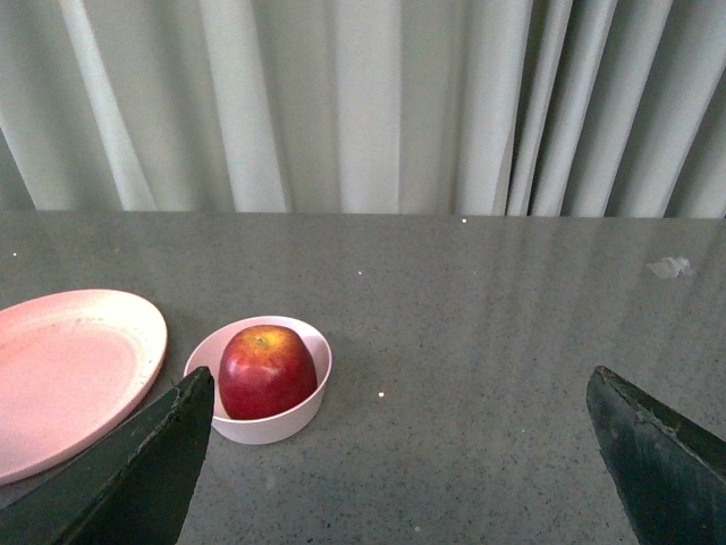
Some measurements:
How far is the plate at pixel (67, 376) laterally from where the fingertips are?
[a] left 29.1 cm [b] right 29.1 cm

[a]

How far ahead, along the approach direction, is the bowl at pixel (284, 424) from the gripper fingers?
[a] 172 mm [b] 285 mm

[a]

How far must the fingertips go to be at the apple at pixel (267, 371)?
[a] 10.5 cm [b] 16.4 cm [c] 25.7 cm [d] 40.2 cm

[c]

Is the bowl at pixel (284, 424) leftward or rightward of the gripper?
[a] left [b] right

[a]

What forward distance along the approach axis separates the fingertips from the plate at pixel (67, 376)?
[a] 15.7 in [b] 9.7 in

[b]

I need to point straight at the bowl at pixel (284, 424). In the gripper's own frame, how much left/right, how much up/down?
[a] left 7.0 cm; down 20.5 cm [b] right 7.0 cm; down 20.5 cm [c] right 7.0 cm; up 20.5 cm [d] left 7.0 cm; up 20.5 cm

[a]

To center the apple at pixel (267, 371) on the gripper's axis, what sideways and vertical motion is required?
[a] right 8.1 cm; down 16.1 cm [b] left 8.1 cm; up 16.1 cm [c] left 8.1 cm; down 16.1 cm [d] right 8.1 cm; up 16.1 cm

[c]

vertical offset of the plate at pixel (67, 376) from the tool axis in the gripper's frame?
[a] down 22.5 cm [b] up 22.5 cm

[a]

